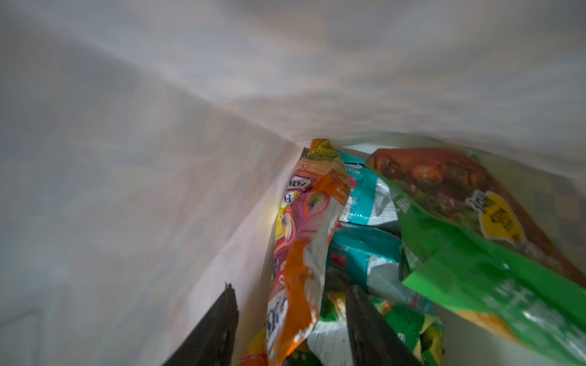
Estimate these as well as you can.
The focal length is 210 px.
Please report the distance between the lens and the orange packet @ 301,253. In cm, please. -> 11.1 cm from the camera.
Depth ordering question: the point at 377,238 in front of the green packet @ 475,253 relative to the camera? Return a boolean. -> False
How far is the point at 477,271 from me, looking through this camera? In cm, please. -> 9.1 cm, roughly.
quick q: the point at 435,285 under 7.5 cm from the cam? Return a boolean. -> False
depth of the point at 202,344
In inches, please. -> 2.4 in from the camera.
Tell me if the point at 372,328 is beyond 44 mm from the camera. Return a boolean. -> True
